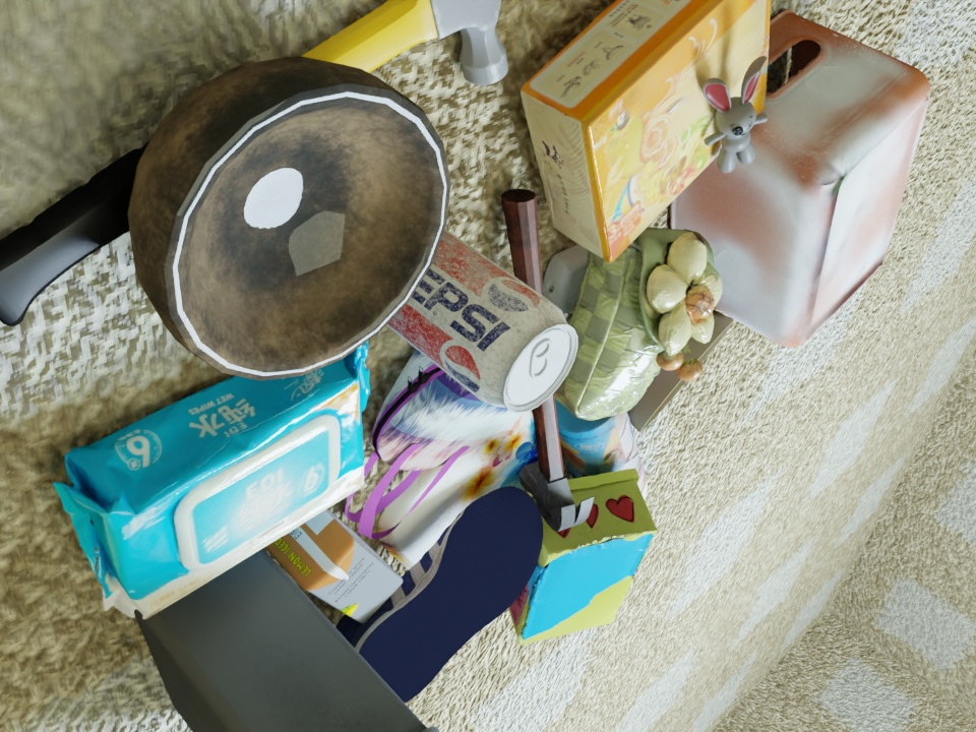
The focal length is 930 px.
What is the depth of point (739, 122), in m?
0.660
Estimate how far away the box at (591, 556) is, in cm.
96.9
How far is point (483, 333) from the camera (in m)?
0.580
